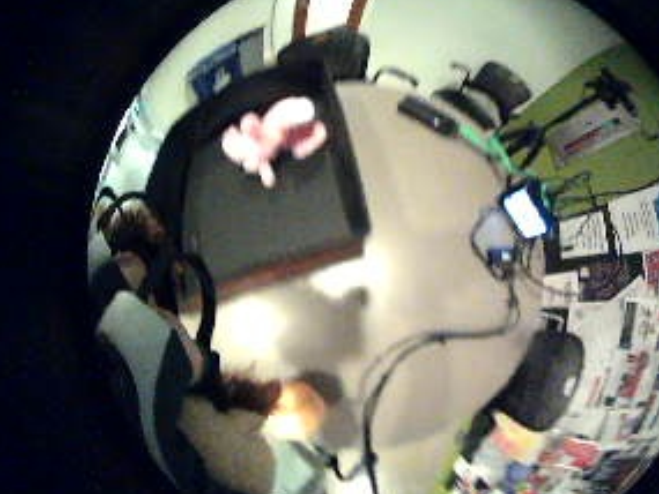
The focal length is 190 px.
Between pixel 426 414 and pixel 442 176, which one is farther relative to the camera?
pixel 442 176

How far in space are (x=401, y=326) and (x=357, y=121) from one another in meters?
0.449

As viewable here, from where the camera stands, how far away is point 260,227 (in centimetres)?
31.7

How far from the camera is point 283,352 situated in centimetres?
28.3

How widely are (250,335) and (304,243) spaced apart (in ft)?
0.603

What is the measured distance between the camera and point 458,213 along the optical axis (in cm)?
32.4

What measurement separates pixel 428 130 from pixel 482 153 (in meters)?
0.175

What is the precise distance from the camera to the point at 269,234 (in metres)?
0.314

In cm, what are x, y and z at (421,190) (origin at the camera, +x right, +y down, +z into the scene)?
(17.9, -11.7, 33.6)

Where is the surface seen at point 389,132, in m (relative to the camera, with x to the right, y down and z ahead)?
(0.121, -0.268, 0.373)

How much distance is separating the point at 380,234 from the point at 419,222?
0.267ft

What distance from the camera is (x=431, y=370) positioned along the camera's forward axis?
10.43 inches

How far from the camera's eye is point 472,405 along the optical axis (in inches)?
8.91

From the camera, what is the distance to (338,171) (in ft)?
1.043

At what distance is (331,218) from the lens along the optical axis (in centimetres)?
31.4

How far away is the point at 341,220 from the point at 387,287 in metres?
0.135

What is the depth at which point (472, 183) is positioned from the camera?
34.1cm

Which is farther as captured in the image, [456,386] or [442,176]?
[442,176]

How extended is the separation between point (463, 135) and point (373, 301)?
47.8cm

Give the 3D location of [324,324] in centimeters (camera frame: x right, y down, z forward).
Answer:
(-1.2, 12.2, 29.0)
